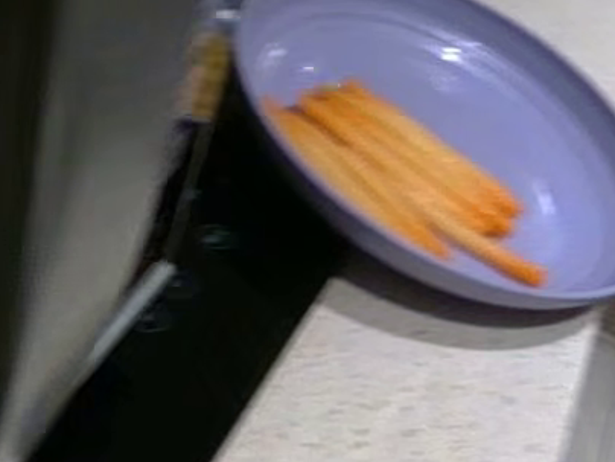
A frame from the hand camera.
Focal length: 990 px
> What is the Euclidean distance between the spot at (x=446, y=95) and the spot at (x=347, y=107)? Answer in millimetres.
Approx. 79mm.
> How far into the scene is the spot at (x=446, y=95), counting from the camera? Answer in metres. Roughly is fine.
Approx. 0.46m.
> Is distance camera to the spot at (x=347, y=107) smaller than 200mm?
No.
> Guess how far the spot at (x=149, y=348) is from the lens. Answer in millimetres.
Approx. 302mm.
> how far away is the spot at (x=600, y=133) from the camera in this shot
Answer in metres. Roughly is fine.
Approx. 0.46m.
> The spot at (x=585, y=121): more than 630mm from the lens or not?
No.
